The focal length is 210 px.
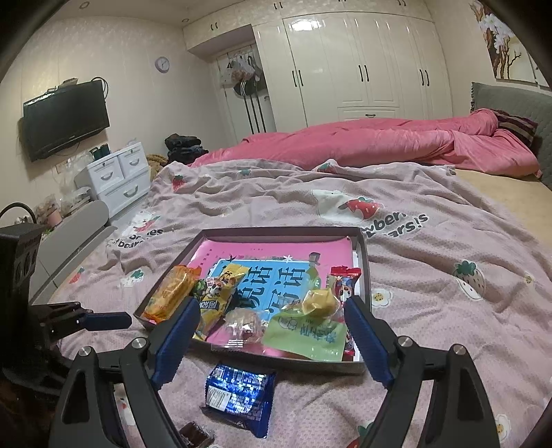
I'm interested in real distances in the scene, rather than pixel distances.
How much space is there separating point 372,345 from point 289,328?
0.125 m

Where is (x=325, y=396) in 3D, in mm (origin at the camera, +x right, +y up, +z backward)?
(49, -146, -156)

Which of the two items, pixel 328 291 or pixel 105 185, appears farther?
pixel 105 185

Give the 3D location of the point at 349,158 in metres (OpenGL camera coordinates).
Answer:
(0.255, 0.277, -0.640)

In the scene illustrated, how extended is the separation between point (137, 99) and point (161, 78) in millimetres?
495

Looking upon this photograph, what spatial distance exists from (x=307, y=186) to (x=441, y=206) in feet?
1.027

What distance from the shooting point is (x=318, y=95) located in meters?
2.036

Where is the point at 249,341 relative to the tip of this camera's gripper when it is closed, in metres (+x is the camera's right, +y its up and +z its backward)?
(-0.025, -0.061, -0.059)

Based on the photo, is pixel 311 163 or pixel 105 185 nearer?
pixel 311 163

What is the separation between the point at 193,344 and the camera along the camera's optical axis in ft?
0.701

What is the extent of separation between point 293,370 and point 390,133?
83.2 centimetres

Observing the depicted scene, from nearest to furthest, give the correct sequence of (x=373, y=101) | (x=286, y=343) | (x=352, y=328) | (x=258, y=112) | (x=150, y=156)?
(x=352, y=328), (x=286, y=343), (x=150, y=156), (x=373, y=101), (x=258, y=112)

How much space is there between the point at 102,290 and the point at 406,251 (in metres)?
0.577

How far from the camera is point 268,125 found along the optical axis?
9.697ft

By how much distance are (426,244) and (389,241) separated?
63mm

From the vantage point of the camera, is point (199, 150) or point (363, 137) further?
point (199, 150)

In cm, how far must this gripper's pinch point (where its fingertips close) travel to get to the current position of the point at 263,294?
15.8

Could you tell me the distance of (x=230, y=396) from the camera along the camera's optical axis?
15.5 cm

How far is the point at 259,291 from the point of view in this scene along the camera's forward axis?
0.289 meters

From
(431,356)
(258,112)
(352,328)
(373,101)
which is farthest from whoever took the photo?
(258,112)

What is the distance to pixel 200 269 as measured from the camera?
0.928 ft

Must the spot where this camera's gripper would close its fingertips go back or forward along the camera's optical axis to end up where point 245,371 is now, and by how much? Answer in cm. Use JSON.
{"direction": "forward", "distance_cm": 4.9}

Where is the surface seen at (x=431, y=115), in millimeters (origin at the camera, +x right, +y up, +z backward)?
(1940, 1539, -1707)

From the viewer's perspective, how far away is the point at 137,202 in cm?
134.8

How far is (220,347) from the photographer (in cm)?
18.8

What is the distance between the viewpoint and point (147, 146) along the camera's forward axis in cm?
171.3

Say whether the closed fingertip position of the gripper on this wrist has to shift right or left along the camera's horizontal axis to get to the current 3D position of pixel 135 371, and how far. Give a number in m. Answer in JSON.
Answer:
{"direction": "left", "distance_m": 0.050}
